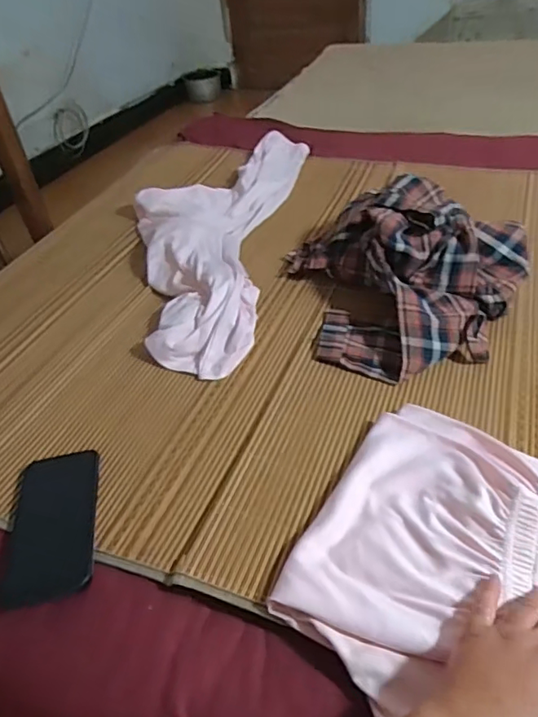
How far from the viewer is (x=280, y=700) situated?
1.325 ft

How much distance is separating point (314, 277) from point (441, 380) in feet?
0.912

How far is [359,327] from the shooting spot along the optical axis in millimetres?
719

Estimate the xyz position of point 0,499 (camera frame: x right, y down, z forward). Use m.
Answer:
(-0.278, 0.145, 0.551)

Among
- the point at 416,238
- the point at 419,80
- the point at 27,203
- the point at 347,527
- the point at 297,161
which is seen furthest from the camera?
the point at 419,80

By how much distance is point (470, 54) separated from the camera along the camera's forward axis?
6.096ft

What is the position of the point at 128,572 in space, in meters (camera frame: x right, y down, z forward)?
(-0.127, 0.193, 0.480)

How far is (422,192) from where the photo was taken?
79.1 cm

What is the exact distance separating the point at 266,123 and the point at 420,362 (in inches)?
36.52

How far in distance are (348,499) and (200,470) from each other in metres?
0.158

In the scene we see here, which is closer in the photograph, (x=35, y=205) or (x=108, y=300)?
(x=108, y=300)

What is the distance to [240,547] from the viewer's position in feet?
1.613

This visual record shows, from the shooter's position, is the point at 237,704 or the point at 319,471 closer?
the point at 237,704

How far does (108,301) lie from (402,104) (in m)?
1.282

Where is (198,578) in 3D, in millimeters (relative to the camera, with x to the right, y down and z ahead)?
(-61, 191, 463)

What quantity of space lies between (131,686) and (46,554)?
146 mm

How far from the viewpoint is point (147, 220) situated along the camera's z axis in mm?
969

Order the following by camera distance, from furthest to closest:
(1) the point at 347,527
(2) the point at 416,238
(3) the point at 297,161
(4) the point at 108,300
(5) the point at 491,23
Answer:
(5) the point at 491,23 → (3) the point at 297,161 → (4) the point at 108,300 → (2) the point at 416,238 → (1) the point at 347,527

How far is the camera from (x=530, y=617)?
1.275 feet

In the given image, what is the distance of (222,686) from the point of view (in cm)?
41.4

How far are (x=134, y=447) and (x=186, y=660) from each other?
0.234m

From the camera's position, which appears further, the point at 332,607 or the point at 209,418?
the point at 209,418

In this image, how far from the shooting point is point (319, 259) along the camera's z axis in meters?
0.810
